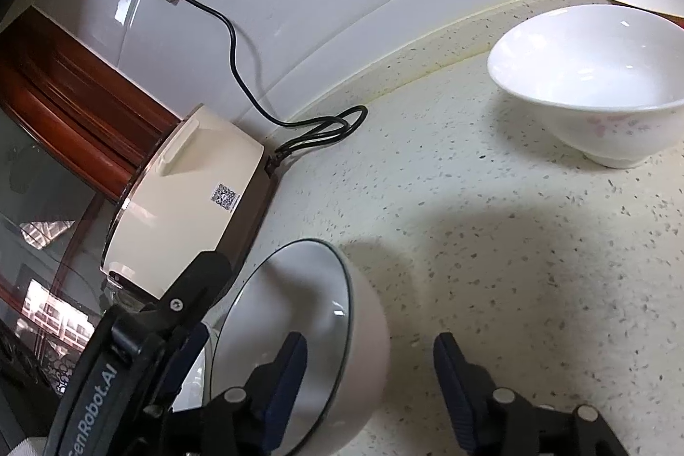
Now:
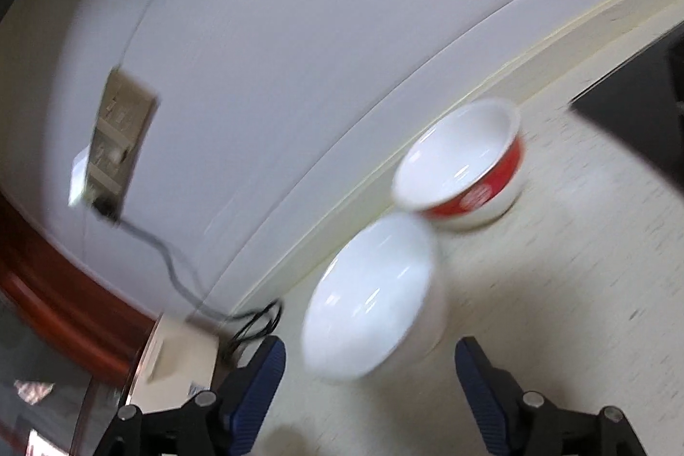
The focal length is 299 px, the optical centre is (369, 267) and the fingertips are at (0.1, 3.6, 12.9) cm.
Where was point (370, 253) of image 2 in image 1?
[599, 26]
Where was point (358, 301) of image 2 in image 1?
[564, 65]
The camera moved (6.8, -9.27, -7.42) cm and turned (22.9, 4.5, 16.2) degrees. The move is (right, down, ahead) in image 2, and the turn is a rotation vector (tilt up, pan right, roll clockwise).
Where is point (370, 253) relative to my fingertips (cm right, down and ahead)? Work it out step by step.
Same point in image 1: (599, 26)
Lens distortion: too large to triangulate
Depth ≈ 21.9 cm
Right of the camera = (x - centre x) * depth / focal length = (370 - 369) * 21.9 / 299 = 0.1 cm
Down from the camera = (y - centre y) * depth / focal length = (253 - 267) * 21.9 / 299 = -1.0 cm
From the fingertips = (right, down, depth) - fingertips = (0.1, -1.0, 21.9) - (0.1, 3.6, 12.9) = (0.0, -4.6, 9.0) cm
Between the fingers? no
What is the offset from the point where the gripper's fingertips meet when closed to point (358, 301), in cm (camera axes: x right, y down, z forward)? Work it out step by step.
Same point in image 1: (564, 65)
Lens distortion: too large to triangulate
Depth ≈ 22.7 cm
Right of the camera = (x - centre x) * depth / focal length = (358 - 369) * 22.7 / 299 = -0.8 cm
Down from the camera = (y - centre y) * depth / focal length = (301 - 267) * 22.7 / 299 = 2.6 cm
From the fingertips = (right, down, depth) - fingertips = (-0.8, 2.6, 22.7) - (0.1, 3.6, 12.9) = (-0.9, -1.0, 9.8) cm
Between the fingers? no
